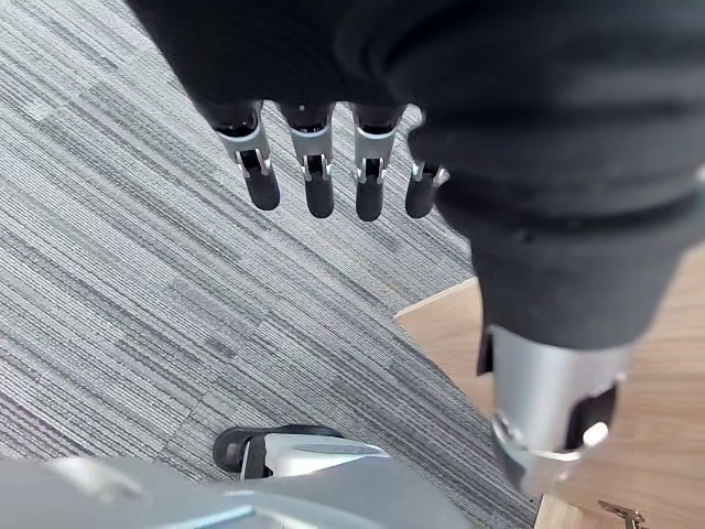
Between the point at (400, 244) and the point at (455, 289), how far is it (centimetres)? It comes to 27.8 cm.
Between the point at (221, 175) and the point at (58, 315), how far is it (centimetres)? It comes to 31.2 cm.
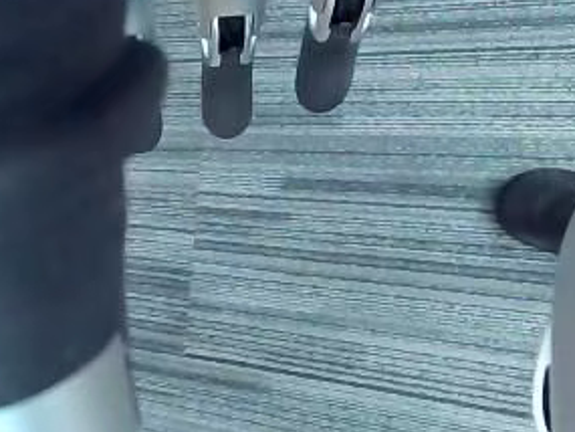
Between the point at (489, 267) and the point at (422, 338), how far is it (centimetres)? It comes to 8.4 cm.
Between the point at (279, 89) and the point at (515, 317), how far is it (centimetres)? It comes to 29.6 cm.
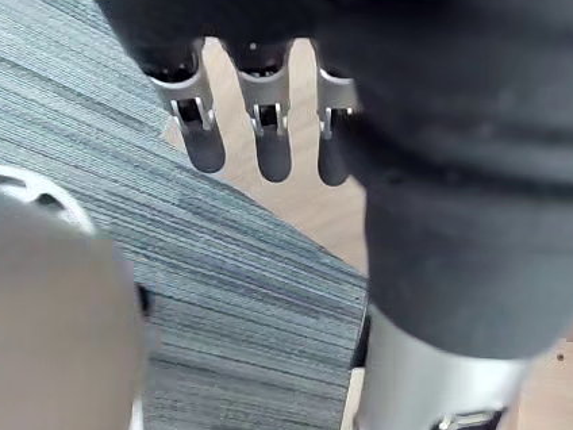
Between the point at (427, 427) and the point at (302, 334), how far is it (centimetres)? It comes to 60.7 cm.
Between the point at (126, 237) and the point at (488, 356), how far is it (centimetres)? It comes to 57.6 cm.
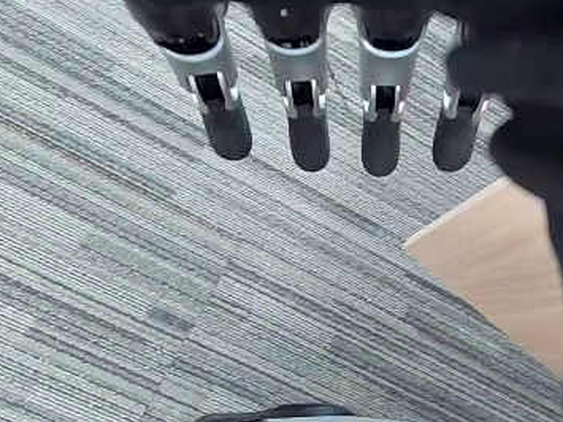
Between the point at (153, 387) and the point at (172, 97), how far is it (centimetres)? It comes to 33.7 cm.
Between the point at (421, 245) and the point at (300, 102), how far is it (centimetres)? It comes to 37.3 cm.
